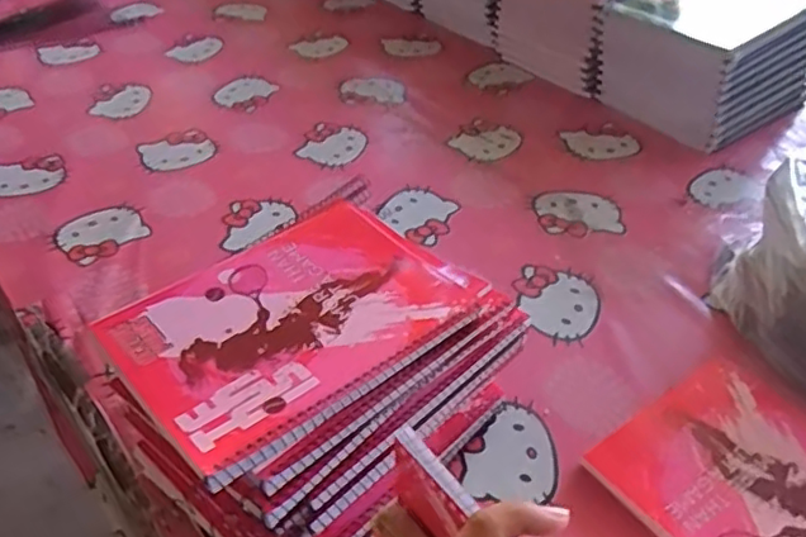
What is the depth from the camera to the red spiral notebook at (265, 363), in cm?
44.4
